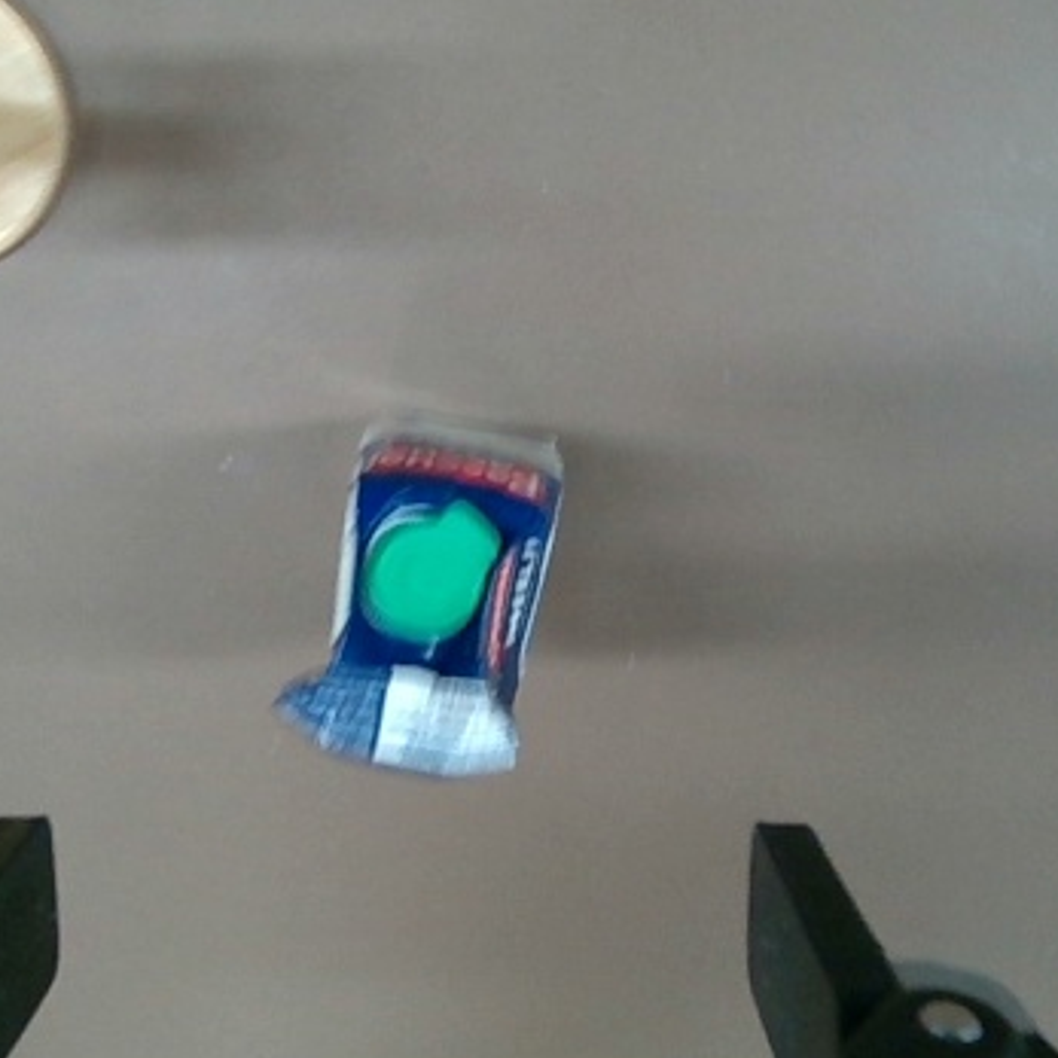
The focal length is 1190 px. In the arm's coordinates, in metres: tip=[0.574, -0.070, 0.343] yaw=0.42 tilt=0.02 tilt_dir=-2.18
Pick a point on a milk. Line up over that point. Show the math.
Milk: pixel (434, 593)
Spot straight below the gripper: (445, 625)
Offset right in the image: about -0.003 m
Offset up in the image: about 0.009 m
Image right, in the arm's axes = (cos(yaw), sin(yaw)) = (cos(0.42), sin(0.42)) = (0.913, 0.408)
Image up, in the arm's axes = (-sin(yaw), cos(yaw)) = (-0.408, 0.913)
Move = offset right * image right + offset up * image up = -0.003 * (0.913, 0.408) + 0.009 * (-0.408, 0.913) = (-0.006, 0.007) m
Goal = tip + move = (0.574, -0.070) + (-0.006, 0.007) = (0.568, -0.063) m
Distance to move = sqrt((-0.006)^2 + 0.007^2) = 0.009 m
Lined up already (within 0.02 m)? 0.009 < 0.02, so yes
